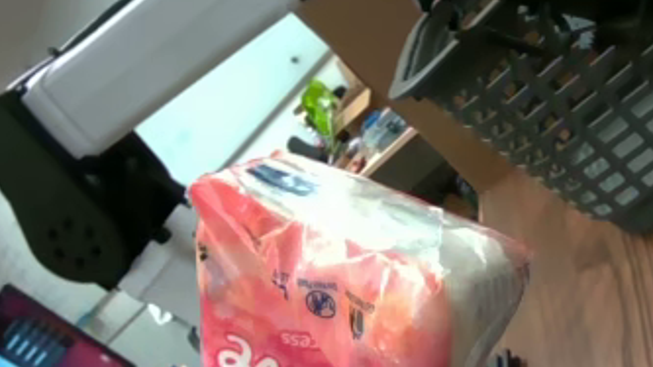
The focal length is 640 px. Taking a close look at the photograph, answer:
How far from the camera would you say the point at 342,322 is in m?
0.089

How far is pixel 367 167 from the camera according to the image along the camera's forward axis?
7.202 feet

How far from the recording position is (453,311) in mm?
79

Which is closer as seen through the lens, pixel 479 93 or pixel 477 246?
pixel 477 246

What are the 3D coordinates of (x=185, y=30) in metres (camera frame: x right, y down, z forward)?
(-0.074, -0.082, 0.354)

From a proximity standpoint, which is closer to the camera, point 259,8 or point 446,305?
point 446,305

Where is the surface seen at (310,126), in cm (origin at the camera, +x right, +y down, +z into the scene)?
(-5.2, -22.6, 258.1)

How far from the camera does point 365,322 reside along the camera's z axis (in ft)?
0.277

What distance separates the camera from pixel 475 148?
3.199 feet

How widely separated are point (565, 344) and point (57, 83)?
0.480m

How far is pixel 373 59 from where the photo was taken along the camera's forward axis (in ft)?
3.104

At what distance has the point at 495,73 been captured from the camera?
20.48 inches

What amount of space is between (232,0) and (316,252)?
0.273 metres

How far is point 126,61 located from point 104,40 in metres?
0.015

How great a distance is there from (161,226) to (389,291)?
14.58 inches

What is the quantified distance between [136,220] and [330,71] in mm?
2387

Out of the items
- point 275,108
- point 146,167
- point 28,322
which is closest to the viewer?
point 146,167

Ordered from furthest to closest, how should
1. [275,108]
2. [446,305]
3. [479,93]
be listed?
[275,108]
[479,93]
[446,305]

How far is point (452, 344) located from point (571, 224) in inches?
27.27

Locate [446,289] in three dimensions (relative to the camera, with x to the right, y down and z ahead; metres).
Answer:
(0.015, 0.013, 0.079)

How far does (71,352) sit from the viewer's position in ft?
5.418

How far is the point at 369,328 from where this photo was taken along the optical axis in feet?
0.274

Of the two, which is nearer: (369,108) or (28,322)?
(28,322)
